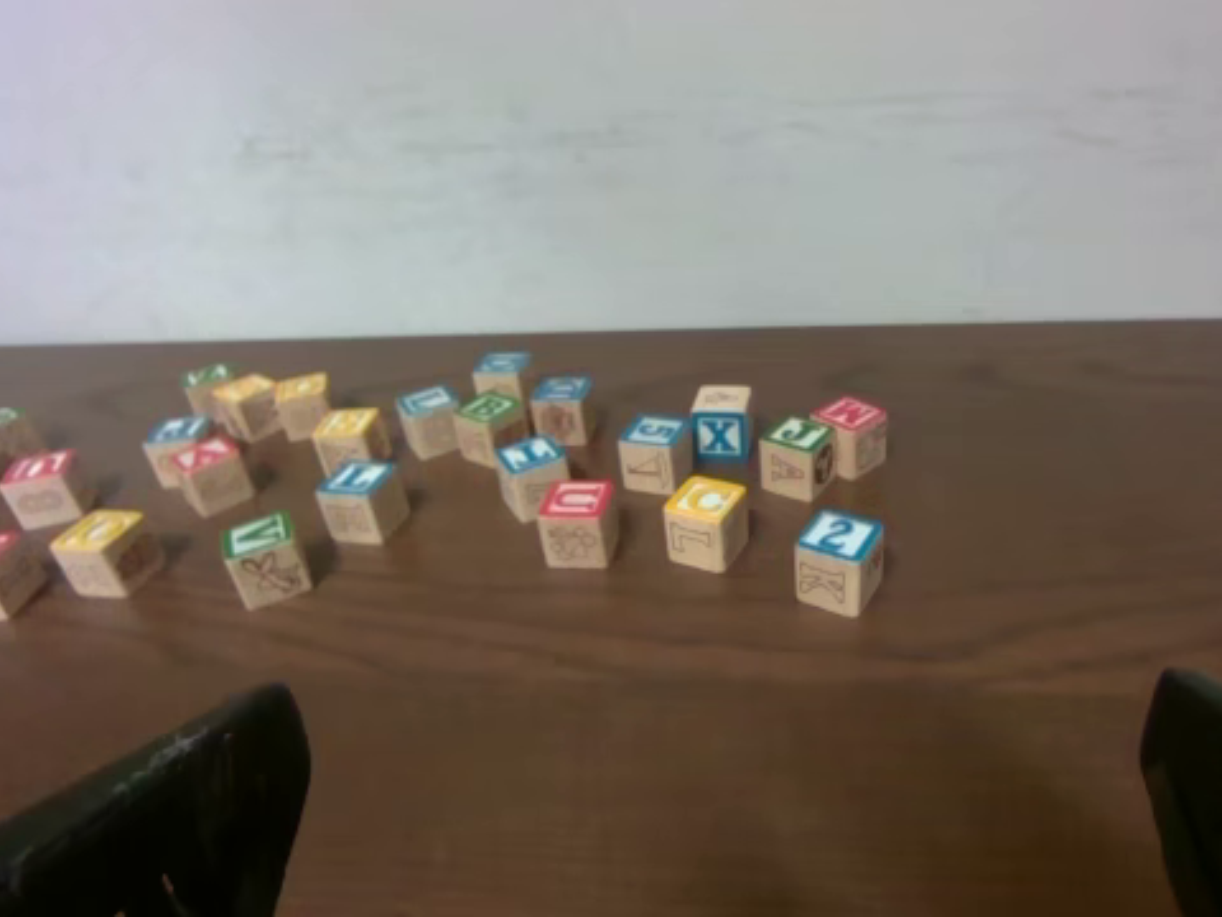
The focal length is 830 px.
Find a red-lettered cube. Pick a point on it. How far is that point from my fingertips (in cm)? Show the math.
Where the fingertips would meet: at (708, 757), depth ≈ 9.5 cm
Red-lettered cube: at (579, 520), depth ≈ 37.4 cm
Forward = object depth − fingertip depth = 37.4 − 9.5 = 27.9 cm
Right of the fingertips ≈ -5.9 cm
Down from the fingertips ≈ -0.5 cm
Straight-line distance = √(forward² + right² + down²) = √(27.9² + (-5.9)² + (-0.5)²) = 28.5 cm
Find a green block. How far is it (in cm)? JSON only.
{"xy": [255, 536], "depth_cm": 37.8}
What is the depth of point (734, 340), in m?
0.600
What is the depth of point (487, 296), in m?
0.634
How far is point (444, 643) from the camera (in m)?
0.351
